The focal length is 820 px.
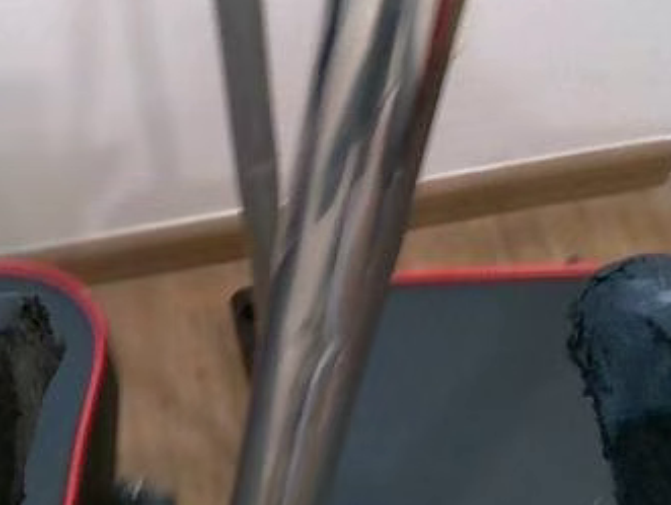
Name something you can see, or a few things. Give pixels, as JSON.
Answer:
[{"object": "chrome broom handle", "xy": [353, 248]}]

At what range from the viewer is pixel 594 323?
9.8cm

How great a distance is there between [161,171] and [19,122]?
0.132 metres

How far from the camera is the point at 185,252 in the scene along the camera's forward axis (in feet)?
2.546

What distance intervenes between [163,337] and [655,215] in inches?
20.16

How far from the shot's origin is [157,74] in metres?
0.545

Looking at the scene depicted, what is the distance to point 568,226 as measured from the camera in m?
0.861

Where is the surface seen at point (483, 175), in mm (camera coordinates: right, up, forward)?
(143, 76, 838)

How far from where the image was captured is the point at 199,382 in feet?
2.541

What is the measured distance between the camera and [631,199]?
0.891 metres

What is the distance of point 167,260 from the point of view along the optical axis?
77.7 centimetres

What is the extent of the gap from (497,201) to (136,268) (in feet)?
1.195

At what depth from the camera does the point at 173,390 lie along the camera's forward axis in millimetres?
766

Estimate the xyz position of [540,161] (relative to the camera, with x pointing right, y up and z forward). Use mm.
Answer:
(201, 91, 855)

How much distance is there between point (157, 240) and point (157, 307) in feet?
0.248
